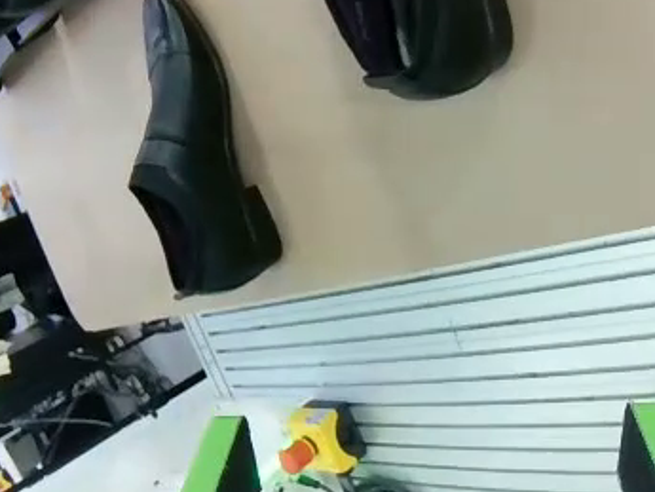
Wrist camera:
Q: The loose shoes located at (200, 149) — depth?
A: approximately 558 millimetres
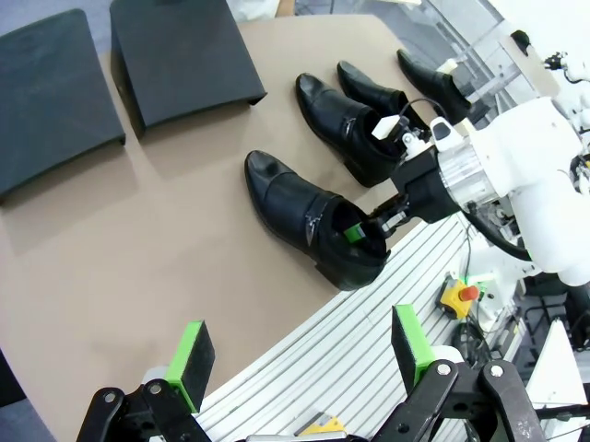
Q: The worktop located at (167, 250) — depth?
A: approximately 448 millimetres
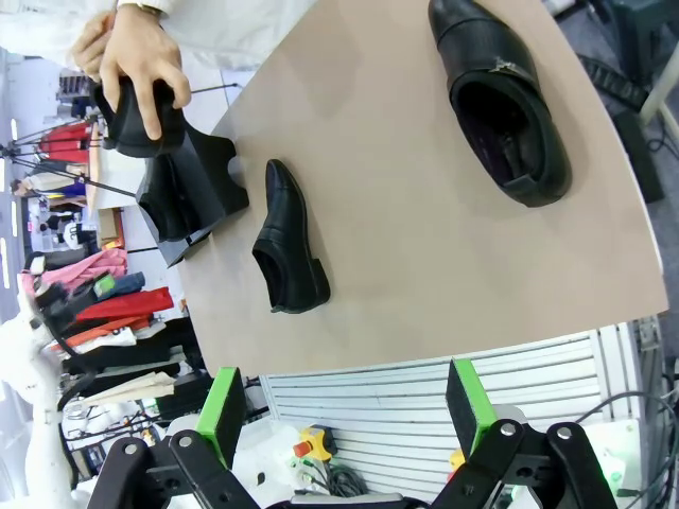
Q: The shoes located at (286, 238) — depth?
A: approximately 609 millimetres
